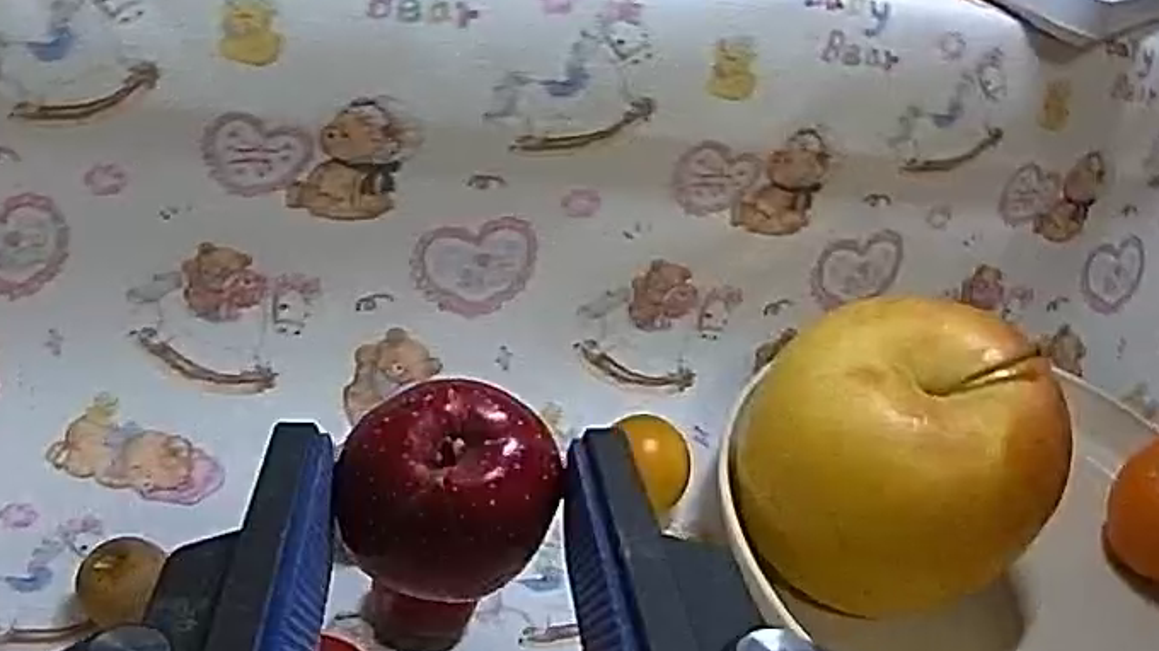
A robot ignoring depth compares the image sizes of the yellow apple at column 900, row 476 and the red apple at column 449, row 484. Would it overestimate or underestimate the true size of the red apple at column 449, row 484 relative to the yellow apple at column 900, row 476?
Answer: overestimate
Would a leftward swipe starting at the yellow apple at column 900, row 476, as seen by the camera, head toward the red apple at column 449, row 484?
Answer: yes
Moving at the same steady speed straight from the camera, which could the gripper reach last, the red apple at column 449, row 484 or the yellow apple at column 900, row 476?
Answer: the yellow apple
